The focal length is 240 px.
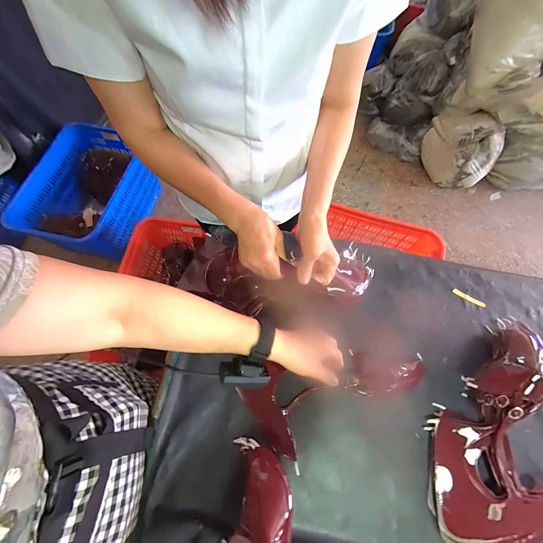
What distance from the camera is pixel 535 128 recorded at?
1151 millimetres

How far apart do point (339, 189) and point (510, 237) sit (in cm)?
97.7

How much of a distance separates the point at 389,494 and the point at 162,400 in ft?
1.432

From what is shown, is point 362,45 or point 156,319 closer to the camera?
point 156,319

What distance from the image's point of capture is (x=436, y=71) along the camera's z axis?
3.936ft

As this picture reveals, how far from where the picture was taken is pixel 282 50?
0.260 metres

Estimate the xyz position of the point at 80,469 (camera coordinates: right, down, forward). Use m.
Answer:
(-0.227, 0.235, 0.286)

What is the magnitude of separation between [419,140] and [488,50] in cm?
40.9

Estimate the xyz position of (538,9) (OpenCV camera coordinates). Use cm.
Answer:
(107.1, -104.9, 96.5)

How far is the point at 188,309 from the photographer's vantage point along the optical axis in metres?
0.293

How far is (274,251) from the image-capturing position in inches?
14.93

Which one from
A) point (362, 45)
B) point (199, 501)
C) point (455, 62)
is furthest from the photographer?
point (455, 62)

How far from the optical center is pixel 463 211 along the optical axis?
138.7cm

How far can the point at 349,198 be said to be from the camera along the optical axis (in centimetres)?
144.5

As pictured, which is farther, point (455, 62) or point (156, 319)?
point (455, 62)

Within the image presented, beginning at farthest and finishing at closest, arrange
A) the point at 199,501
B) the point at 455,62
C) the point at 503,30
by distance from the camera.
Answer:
the point at 455,62
the point at 503,30
the point at 199,501

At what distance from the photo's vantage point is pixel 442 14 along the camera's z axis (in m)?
1.235

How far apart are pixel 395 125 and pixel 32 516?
6.043 ft

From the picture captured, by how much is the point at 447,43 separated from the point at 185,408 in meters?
1.970

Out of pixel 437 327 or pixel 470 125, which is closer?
pixel 437 327

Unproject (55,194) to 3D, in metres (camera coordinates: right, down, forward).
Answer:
(-1.175, -0.420, 1.310)

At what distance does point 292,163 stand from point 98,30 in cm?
28.5

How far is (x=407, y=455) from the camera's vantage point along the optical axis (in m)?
0.431
